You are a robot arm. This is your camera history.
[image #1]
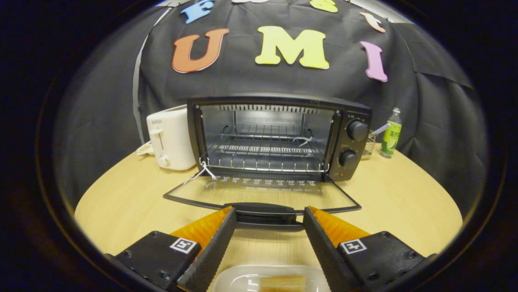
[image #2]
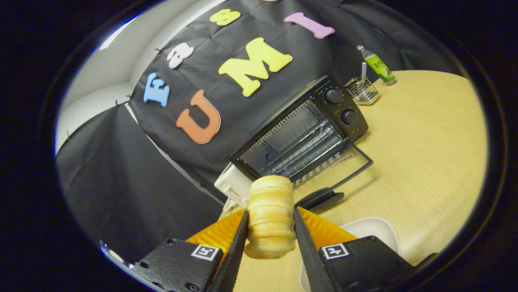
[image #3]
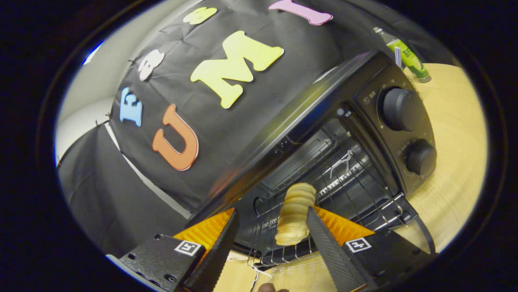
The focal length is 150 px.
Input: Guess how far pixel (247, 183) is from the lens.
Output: 10.7 cm
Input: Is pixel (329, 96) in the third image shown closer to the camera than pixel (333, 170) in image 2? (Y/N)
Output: Y
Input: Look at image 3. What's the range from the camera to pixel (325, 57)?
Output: 39.5 cm
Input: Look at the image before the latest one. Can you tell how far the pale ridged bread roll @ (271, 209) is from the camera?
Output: 12.4 cm
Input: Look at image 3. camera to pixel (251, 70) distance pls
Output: 49.0 cm
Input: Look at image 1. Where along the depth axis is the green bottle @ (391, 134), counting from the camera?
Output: 34.7 cm
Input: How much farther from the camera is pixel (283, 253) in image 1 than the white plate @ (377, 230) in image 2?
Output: 3.6 cm
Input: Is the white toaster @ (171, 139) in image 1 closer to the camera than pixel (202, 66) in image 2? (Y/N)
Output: Y
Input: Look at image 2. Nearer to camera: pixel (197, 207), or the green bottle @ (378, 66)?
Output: The green bottle @ (378, 66)
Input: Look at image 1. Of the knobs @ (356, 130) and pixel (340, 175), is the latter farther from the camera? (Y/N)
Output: Y
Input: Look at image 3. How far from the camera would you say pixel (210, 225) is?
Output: 10.1 cm
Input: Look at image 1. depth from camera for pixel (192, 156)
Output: 31.6 cm
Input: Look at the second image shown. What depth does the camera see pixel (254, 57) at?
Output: 68.5 cm
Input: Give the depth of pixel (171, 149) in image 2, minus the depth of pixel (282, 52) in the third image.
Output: 47.8 cm
